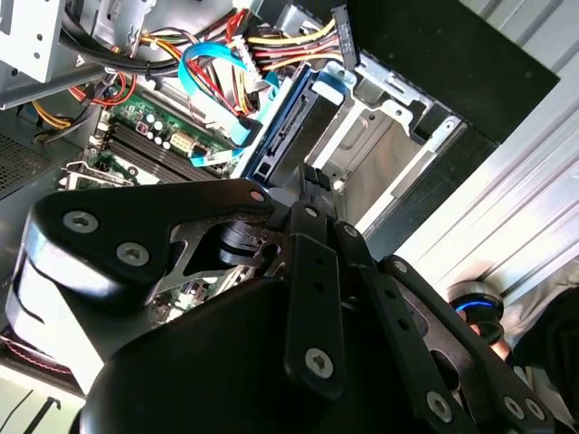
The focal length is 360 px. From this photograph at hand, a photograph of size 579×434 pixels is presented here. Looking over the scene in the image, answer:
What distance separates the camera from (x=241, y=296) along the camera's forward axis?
0.264 feet

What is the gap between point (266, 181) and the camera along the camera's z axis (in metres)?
0.219

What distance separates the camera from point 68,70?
270mm

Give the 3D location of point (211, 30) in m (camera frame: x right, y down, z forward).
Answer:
(-0.063, -0.152, 0.291)

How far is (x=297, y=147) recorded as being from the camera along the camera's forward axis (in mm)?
205

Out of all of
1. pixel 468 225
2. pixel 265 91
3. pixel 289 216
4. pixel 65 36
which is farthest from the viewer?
pixel 468 225

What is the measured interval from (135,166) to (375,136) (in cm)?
25.2

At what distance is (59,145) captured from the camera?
0.375 meters

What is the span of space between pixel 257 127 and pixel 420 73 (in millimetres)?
77

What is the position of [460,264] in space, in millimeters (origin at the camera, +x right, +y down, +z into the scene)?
(202, 58, 420)

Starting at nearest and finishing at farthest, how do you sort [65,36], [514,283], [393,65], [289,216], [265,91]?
[289,216], [393,65], [65,36], [265,91], [514,283]

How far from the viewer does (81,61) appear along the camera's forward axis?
286 mm

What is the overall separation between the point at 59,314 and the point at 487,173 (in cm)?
38.5

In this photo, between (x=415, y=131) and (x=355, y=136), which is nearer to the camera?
(x=415, y=131)

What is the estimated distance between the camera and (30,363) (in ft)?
1.103

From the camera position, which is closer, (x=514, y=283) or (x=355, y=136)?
(x=355, y=136)

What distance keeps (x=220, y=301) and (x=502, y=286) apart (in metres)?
0.447

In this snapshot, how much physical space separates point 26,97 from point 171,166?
150mm

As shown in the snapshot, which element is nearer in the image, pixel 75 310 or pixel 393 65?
pixel 75 310

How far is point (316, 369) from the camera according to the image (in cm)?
6.4

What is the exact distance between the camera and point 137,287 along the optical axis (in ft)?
0.227

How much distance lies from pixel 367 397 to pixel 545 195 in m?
0.387

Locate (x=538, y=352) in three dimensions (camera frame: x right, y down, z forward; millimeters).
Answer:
(481, 263, 681)
